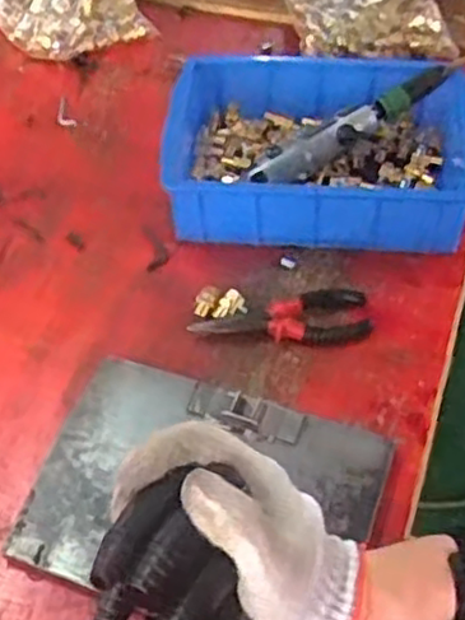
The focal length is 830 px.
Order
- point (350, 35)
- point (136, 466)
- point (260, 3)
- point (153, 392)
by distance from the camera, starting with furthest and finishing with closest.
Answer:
point (260, 3) → point (350, 35) → point (153, 392) → point (136, 466)

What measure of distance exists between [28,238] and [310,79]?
1.096 ft

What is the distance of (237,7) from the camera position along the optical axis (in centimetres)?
108.6

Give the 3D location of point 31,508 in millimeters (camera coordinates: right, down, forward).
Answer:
(-154, 153, 631)

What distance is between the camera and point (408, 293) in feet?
2.501

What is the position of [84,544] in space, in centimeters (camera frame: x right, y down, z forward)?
(-11.1, 17.5, 61.6)

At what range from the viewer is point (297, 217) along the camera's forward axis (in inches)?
30.44

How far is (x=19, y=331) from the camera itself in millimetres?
763

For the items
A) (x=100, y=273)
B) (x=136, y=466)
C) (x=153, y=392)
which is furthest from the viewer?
(x=100, y=273)

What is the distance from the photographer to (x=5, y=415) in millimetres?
704

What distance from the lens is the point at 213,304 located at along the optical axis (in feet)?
2.482

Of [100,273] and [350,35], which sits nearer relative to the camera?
[100,273]

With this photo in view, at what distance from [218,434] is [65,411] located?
29.9 cm

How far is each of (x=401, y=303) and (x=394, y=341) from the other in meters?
0.046

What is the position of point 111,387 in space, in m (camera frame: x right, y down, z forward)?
(-0.104, 0.067, 0.707)

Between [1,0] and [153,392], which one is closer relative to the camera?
[153,392]

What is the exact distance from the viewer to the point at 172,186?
2.515 ft

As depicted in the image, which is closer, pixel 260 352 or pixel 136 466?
pixel 136 466

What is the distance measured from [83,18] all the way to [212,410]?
572 millimetres

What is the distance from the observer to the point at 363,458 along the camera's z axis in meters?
0.657

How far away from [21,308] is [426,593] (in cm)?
47.2

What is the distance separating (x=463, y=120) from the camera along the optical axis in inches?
33.31

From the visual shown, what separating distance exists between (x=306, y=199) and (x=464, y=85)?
0.226m
